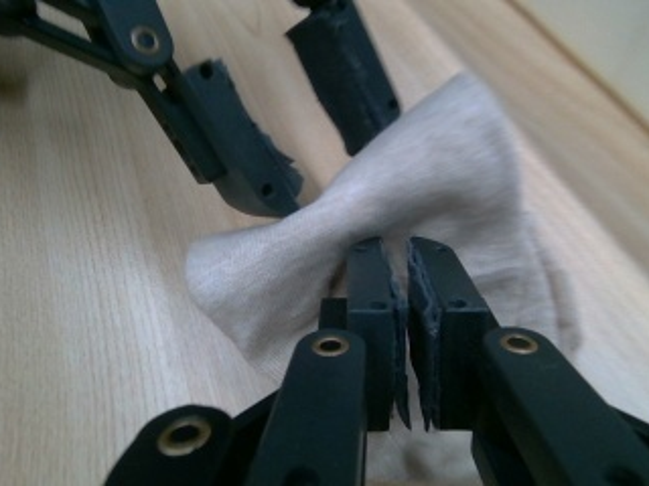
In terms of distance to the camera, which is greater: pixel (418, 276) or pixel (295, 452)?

pixel (418, 276)

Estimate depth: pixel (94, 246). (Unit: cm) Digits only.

15.9

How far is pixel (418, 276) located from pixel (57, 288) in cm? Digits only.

12.8

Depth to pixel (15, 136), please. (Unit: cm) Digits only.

19.1

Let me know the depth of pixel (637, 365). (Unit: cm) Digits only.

11.7

